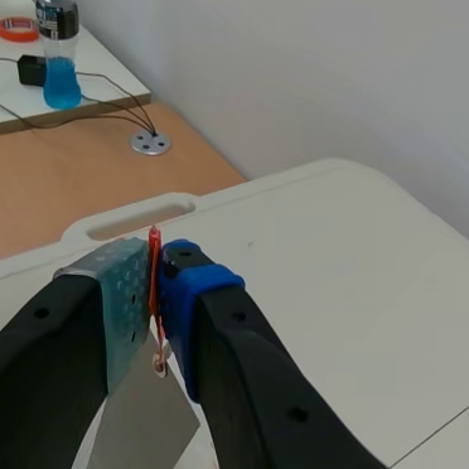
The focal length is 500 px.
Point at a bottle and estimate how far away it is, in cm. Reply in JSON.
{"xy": [57, 8], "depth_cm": 79.6}
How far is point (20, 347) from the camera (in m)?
0.08
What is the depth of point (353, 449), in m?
0.06
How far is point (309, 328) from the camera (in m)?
0.38
